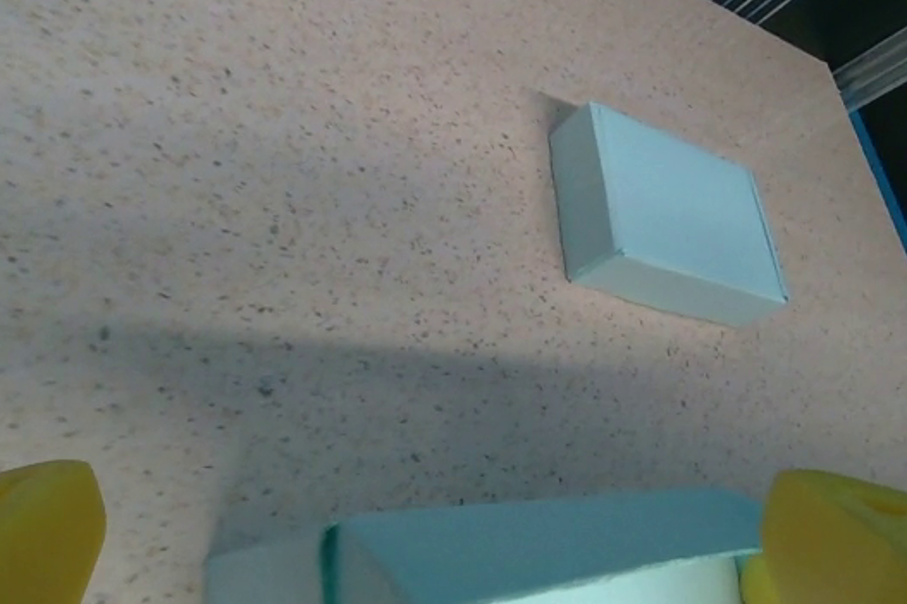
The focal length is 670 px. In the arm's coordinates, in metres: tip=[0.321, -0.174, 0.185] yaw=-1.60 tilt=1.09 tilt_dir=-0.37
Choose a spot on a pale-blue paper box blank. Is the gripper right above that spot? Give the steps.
Pale-blue paper box blank: pixel (665, 229)
Going straight down, the gripper lands at: (150, 573)
Gap right in the picture ≈ 0.238 m
Gap up in the picture ≈ 0.187 m
Picture right, in the arm's axes = (cos(yaw), sin(yaw)) = (cos(-1.60), sin(-1.60)) = (-0.029, -1.000)
Picture up, in the arm's axes = (-sin(yaw), cos(yaw)) = (1.000, -0.029)
Move = gap right × picture right + gap up × picture up = 0.238 × (-0.029, -1.000) + 0.187 × (1.000, -0.029) = (0.180, -0.243) m
New position = tip + move = (0.321, -0.174) + (0.180, -0.243) = (0.501, -0.417) m
Length of the move = √(0.180² + (-0.243)²) = 0.302 m
Lined up (within 0.02 m)? 0.302 ≥ 0.02, so no
